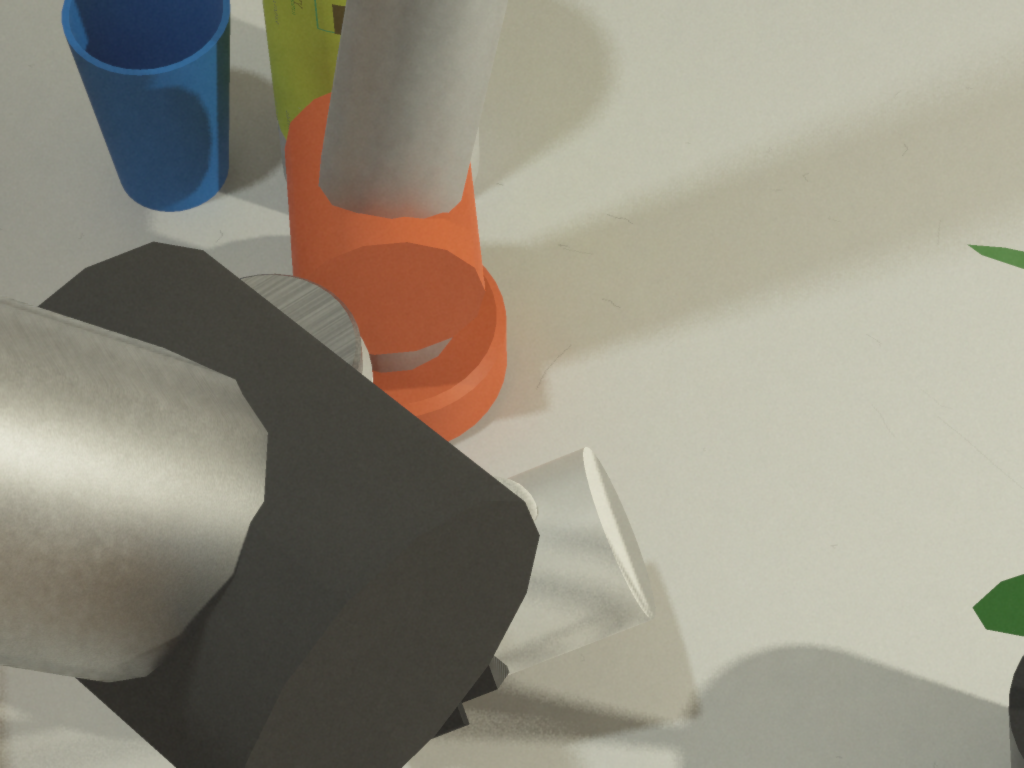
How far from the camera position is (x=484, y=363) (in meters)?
1.097

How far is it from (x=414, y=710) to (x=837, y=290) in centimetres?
49.6

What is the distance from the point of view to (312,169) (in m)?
1.035

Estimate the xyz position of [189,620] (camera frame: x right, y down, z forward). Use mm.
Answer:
(-77, 57, 641)

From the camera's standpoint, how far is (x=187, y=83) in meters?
1.105

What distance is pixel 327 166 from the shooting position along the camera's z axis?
1.012m

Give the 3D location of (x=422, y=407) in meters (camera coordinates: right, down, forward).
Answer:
(-0.036, 0.010, 1.086)

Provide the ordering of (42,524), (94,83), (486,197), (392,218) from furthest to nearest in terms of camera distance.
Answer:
(486,197) → (94,83) → (392,218) → (42,524)

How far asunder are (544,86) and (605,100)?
0.095 feet

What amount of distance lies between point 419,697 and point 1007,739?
0.400 meters

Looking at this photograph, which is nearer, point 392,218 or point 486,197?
point 392,218

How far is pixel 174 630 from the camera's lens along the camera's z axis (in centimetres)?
63.9

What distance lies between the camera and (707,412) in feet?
3.684

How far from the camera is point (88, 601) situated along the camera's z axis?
611mm

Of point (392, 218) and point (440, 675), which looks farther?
point (392, 218)

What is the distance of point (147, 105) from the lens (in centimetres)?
111.1

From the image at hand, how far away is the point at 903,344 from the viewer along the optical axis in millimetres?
1142

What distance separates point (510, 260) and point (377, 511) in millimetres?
529

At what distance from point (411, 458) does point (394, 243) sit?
0.345m

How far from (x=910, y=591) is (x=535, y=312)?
0.204 m

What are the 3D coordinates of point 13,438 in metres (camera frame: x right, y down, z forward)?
(-0.107, 0.012, 0.576)

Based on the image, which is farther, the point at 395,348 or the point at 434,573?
the point at 395,348

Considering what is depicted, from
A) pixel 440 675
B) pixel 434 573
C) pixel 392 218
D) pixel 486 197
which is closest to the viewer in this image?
pixel 434 573
